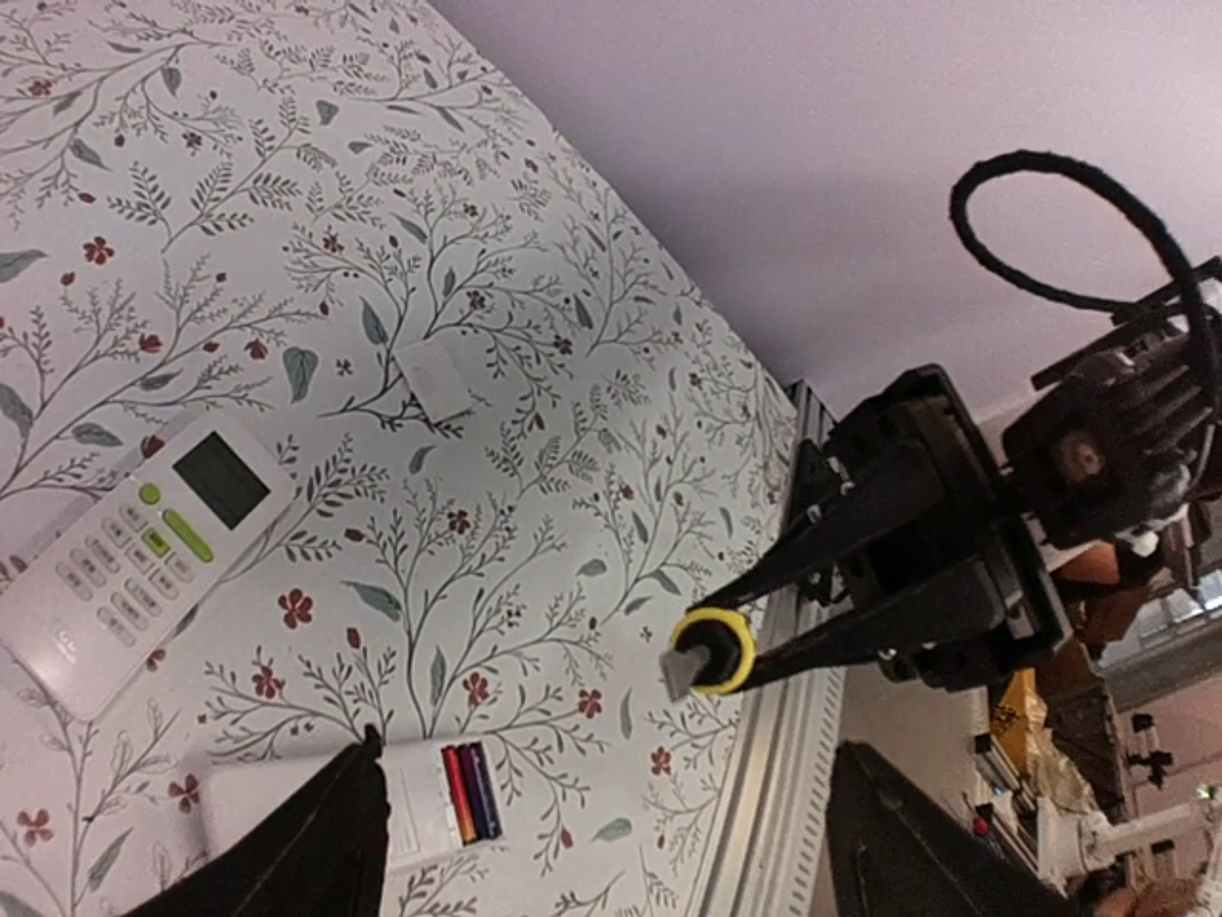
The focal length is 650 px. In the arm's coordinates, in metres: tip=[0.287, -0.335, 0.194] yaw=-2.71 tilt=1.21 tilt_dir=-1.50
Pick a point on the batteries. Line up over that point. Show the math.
Batteries: at (468, 793)
Where the gripper would land: (272, 795)
Offset right in the picture: about 0.083 m
Offset up in the picture: about 0.015 m
Picture right, in the arm's axes = (cos(yaw), sin(yaw)) = (cos(-2.71), sin(-2.71)) = (-0.908, -0.418)
Picture up, in the arm's axes = (-sin(yaw), cos(yaw)) = (0.418, -0.908)
Move = offset right * picture right + offset up * picture up = 0.083 * (-0.908, -0.418) + 0.015 * (0.418, -0.908) = (-0.069, -0.048) m
New position = tip + move = (0.287, -0.335) + (-0.069, -0.048) = (0.218, -0.383) m
Distance to move = sqrt((-0.069)^2 + (-0.048)^2) = 0.084 m
Lined up already (within 0.02 m)? 0.084 >= 0.02, so no
